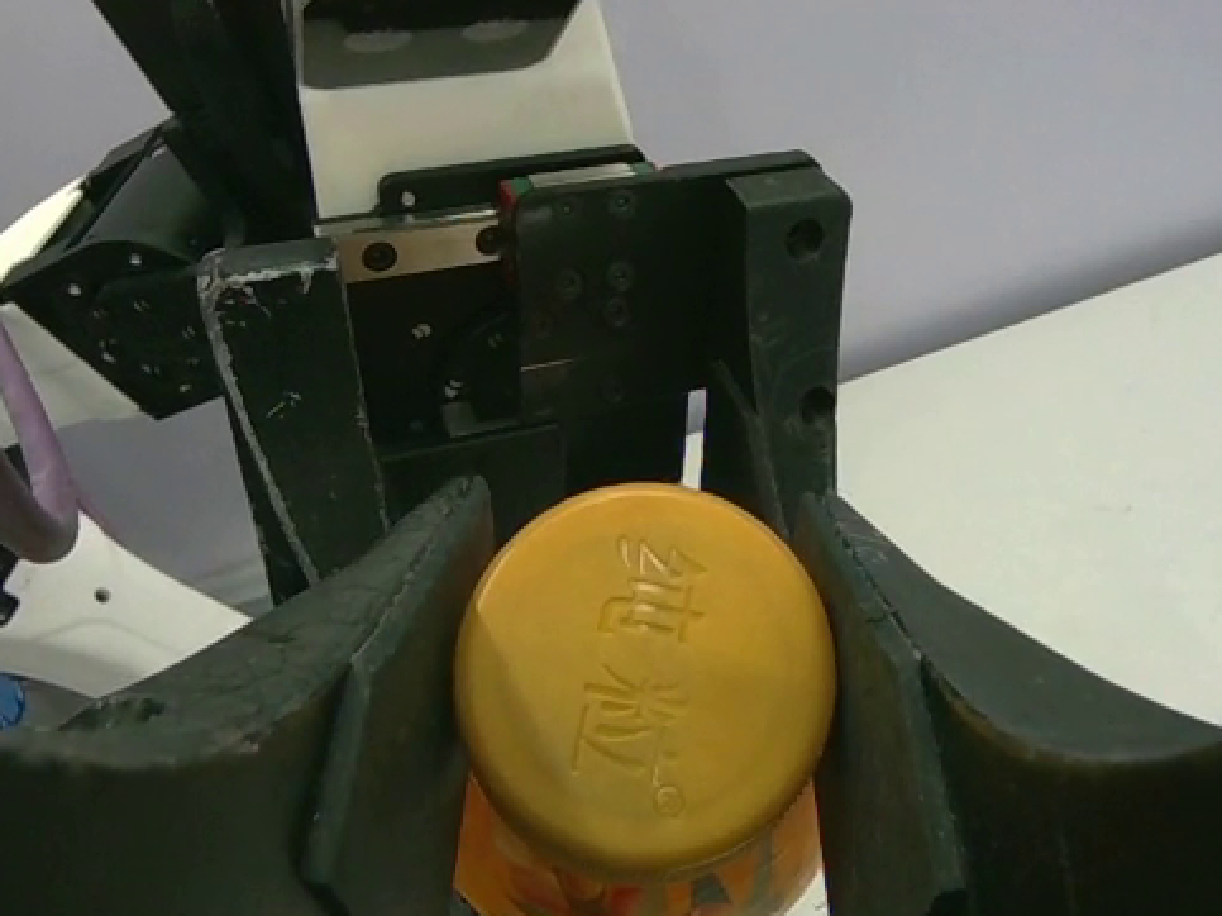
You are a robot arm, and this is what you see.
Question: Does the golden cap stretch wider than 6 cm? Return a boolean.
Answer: false

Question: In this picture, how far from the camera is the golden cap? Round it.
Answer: 11 cm

